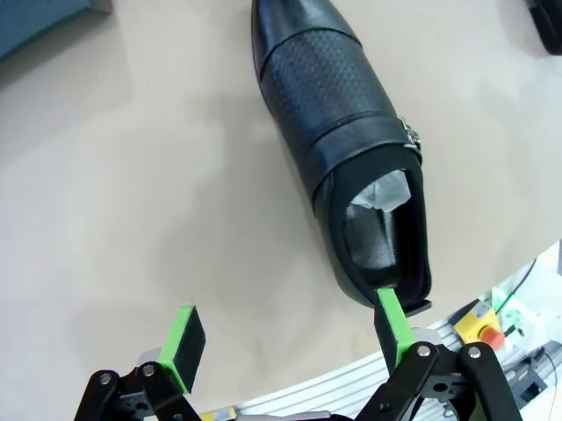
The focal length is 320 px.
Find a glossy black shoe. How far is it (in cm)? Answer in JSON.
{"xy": [356, 153], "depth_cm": 17.4}
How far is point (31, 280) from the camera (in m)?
0.236
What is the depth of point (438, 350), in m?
0.090
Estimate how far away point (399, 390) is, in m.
0.076
